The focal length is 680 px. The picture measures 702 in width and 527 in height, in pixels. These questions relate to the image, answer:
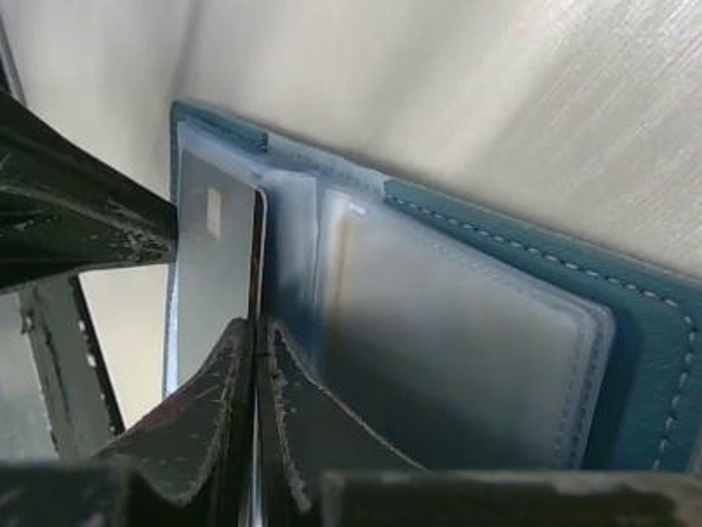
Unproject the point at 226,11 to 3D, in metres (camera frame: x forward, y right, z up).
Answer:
(0.164, -0.031, 0.062)

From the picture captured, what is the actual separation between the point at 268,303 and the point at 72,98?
19.3cm

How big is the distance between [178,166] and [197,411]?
0.112 m

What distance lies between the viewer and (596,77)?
89 mm

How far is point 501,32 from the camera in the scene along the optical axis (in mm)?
100

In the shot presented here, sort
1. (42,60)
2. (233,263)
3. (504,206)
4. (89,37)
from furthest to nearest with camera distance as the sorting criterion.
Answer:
(42,60), (89,37), (233,263), (504,206)

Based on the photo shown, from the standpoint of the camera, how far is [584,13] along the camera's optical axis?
0.089 meters

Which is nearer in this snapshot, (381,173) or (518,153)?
(518,153)

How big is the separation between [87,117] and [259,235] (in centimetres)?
16.6

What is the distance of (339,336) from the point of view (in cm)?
13.4

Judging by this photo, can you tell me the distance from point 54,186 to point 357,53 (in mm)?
88

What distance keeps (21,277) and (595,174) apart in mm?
159

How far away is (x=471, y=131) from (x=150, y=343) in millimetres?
175

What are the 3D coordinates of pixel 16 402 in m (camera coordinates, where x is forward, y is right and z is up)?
(0.512, -0.263, -0.110)

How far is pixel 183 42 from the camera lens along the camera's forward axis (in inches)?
7.38

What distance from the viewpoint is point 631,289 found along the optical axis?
0.086 meters

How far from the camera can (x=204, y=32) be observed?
0.176 m

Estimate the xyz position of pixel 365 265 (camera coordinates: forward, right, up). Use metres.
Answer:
(0.125, 0.002, 0.000)

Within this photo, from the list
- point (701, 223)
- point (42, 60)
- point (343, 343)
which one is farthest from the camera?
point (42, 60)

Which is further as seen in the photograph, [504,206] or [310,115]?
[310,115]

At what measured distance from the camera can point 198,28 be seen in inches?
7.01

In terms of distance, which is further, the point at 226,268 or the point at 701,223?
the point at 226,268

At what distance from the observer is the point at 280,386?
10.3 cm
